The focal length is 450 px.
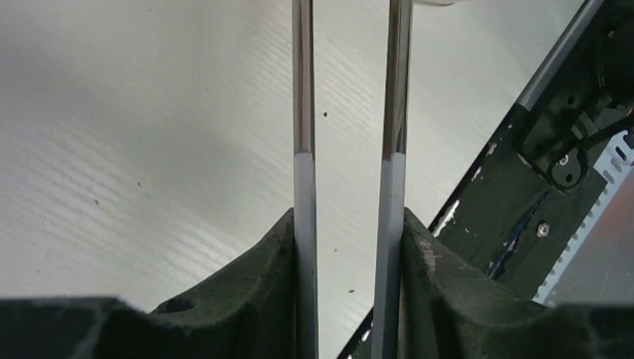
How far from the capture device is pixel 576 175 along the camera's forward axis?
0.306 meters

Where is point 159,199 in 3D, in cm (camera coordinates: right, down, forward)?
(-7.9, 1.0, 23.2)

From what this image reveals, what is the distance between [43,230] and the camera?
22.0 centimetres

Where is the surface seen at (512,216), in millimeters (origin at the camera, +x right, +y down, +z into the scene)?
(139, 26, 307)

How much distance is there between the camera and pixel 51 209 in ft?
0.717

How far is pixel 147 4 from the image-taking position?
0.208 meters

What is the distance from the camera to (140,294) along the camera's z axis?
0.242 m

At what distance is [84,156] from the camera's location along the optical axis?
0.217 metres

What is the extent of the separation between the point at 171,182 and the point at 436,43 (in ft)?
0.550

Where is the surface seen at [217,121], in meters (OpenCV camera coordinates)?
(-0.050, -0.030, 0.231)

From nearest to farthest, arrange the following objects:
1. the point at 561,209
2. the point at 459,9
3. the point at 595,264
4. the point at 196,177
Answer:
the point at 196,177, the point at 459,9, the point at 561,209, the point at 595,264

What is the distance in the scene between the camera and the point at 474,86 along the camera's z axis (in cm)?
27.4

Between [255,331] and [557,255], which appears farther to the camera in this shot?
[557,255]

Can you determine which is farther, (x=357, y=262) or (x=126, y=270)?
(x=357, y=262)

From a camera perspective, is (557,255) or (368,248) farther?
(557,255)

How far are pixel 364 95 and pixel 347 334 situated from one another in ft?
0.502

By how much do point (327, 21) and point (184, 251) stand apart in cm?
14.3

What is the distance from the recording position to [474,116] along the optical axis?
0.279 m

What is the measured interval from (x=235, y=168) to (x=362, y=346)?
0.147 meters

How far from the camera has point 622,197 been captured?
1.117 ft

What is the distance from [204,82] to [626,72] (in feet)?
0.844

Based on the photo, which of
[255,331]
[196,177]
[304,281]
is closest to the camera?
[255,331]

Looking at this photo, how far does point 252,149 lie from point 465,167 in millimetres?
140
